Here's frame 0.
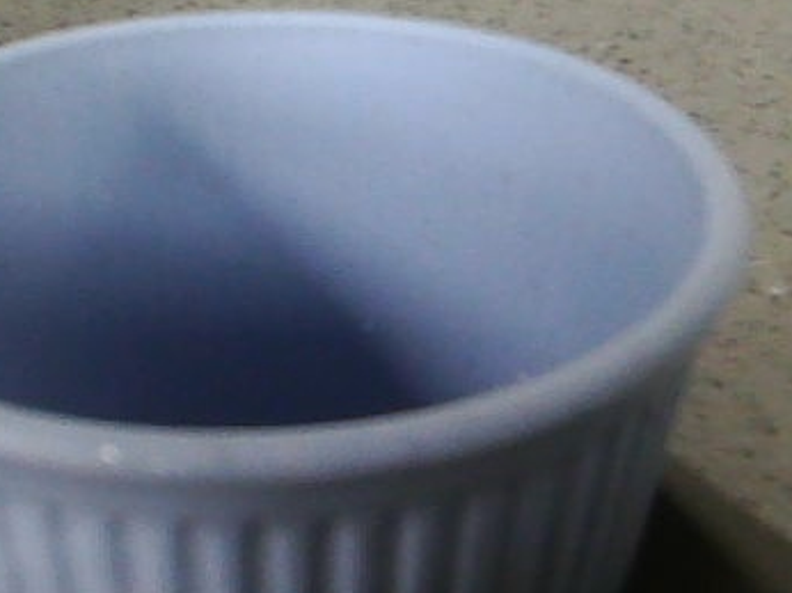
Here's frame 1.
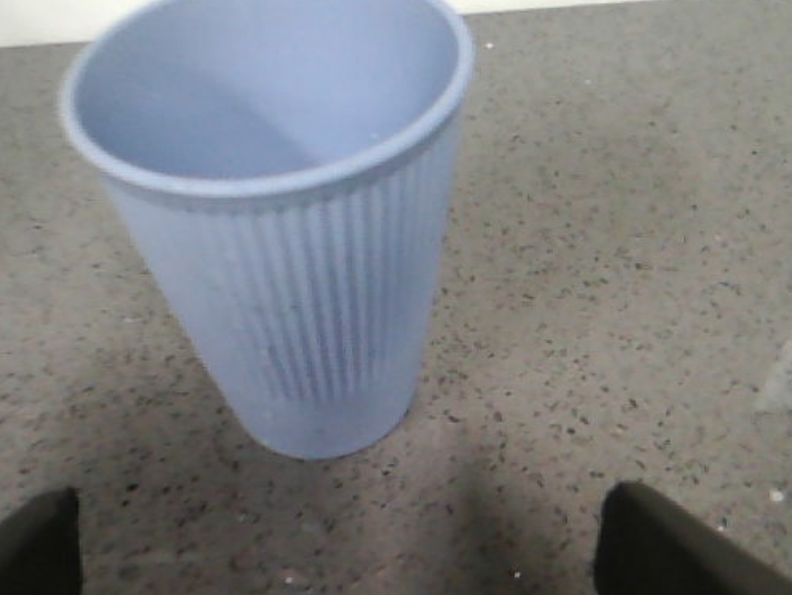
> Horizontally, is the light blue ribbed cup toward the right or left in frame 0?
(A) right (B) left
(B)
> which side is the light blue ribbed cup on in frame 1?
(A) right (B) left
(B)
